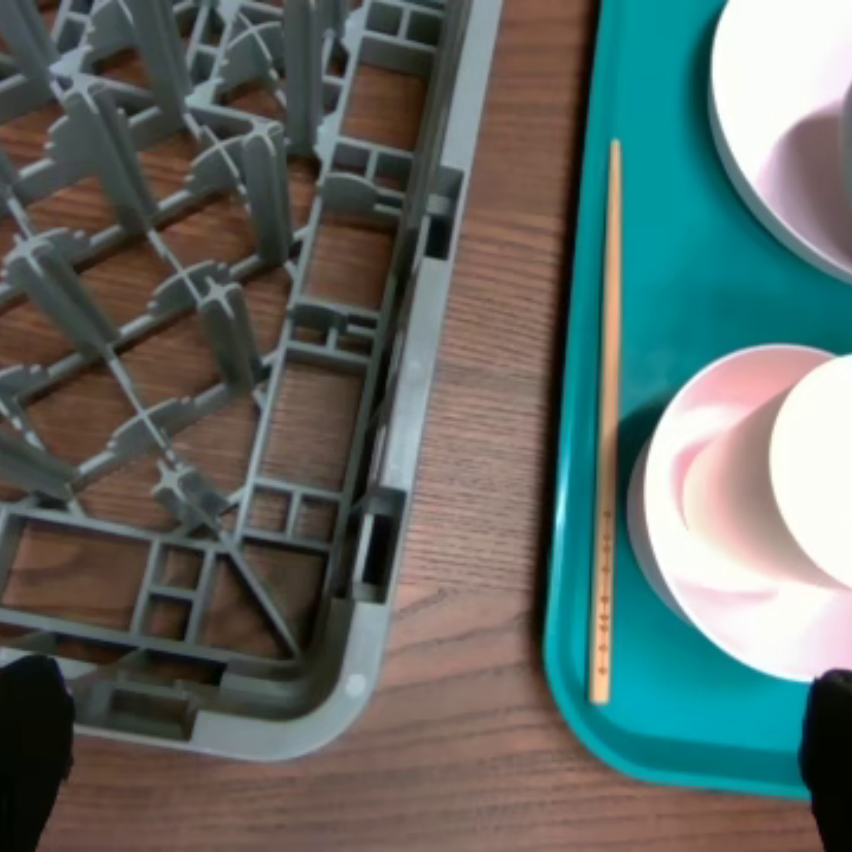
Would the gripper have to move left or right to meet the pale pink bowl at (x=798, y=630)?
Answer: Going by the photo, right.
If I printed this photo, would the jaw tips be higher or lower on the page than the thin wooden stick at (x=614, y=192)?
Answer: The jaw tips are lower in the photo.
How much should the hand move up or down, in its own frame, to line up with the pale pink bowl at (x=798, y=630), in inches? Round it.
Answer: The up/down offset of the pale pink bowl at (x=798, y=630) from the tool axis, in gripper coordinates, is 4 inches down.
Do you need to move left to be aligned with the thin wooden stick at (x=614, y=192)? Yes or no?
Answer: no
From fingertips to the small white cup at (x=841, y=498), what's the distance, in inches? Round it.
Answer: I'd put it at 8 inches.
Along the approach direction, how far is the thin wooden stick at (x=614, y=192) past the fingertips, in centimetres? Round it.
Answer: Roughly 28 centimetres.
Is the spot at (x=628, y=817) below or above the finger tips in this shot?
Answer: The spot at (x=628, y=817) appears below the finger tips in the shot.
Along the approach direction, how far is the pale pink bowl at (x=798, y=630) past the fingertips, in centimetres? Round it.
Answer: Around 14 centimetres to go.
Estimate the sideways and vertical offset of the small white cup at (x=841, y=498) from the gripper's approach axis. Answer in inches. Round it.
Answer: The gripper should go 5 inches to the right and 2 inches down.
